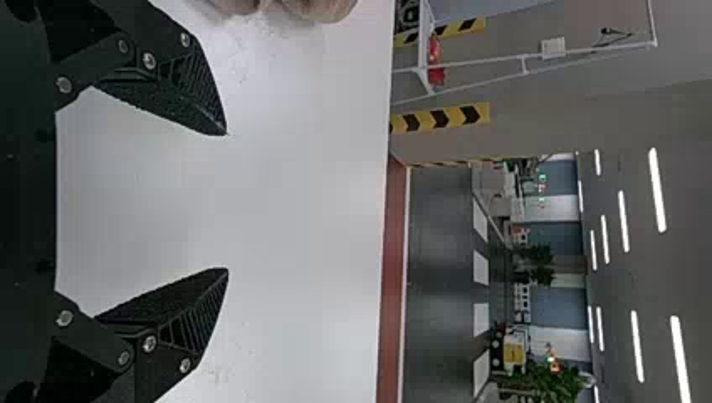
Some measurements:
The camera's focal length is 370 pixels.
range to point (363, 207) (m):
0.528
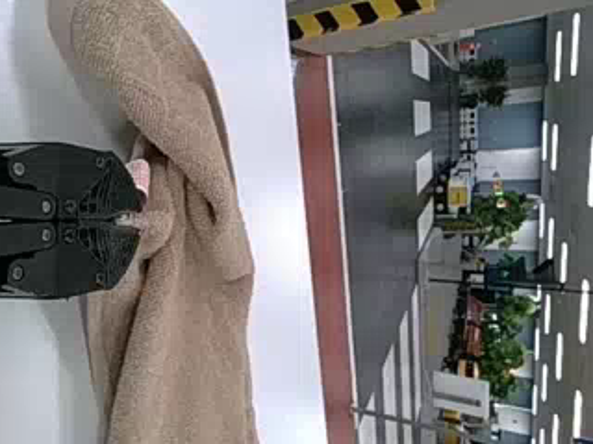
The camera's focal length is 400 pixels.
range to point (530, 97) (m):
12.978
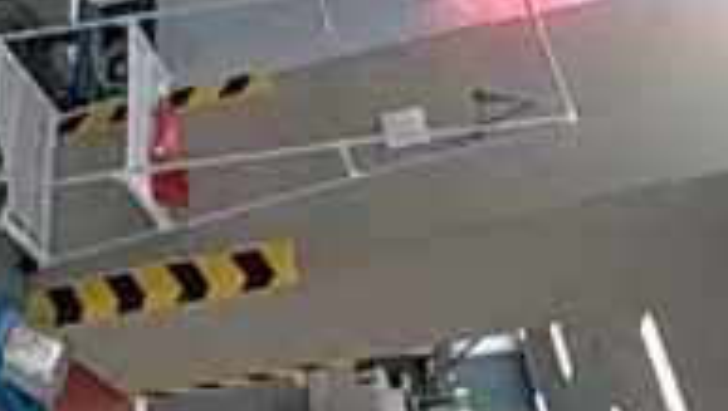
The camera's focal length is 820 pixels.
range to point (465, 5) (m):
2.537
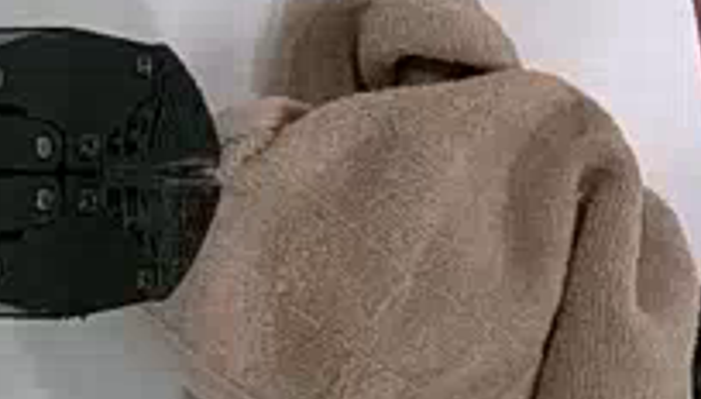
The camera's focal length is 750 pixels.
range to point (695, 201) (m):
0.529
